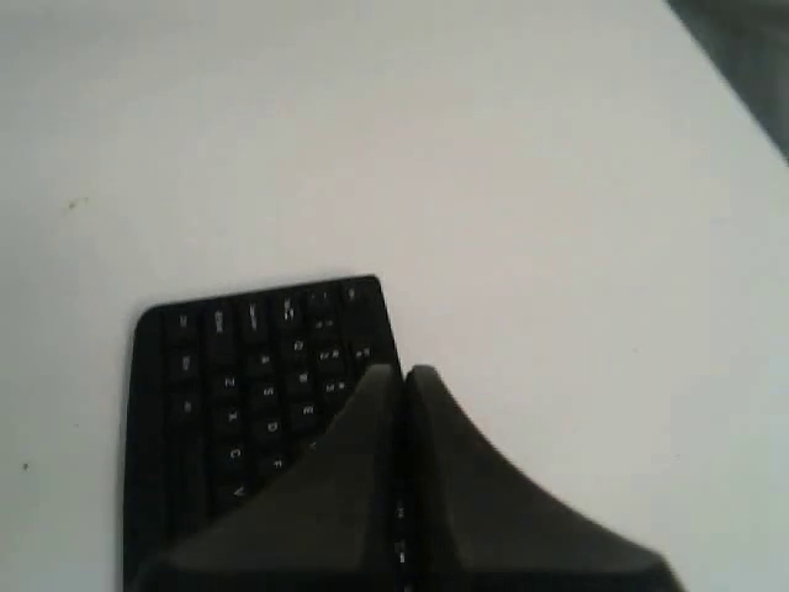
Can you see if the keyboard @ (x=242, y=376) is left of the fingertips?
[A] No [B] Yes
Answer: [B] Yes
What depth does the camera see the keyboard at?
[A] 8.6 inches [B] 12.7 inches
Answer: [B] 12.7 inches
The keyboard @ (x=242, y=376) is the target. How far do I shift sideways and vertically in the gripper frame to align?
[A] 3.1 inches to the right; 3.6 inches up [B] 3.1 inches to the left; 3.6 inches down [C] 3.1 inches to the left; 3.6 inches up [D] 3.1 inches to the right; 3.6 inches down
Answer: [B] 3.1 inches to the left; 3.6 inches down
